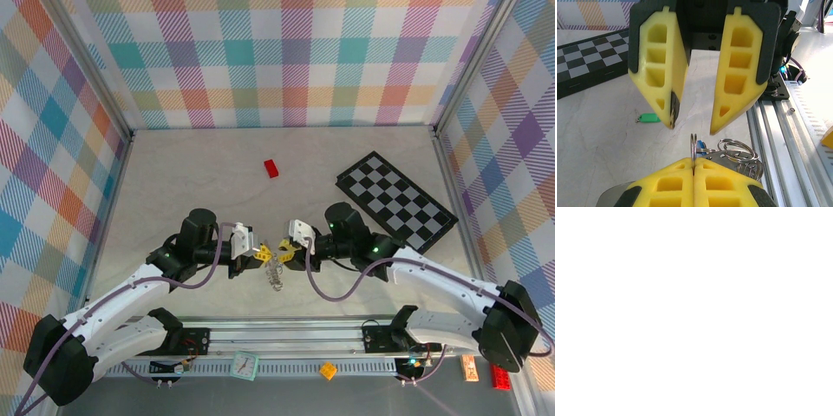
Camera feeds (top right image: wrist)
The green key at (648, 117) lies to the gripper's left.
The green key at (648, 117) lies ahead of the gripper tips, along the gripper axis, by 23 centimeters.
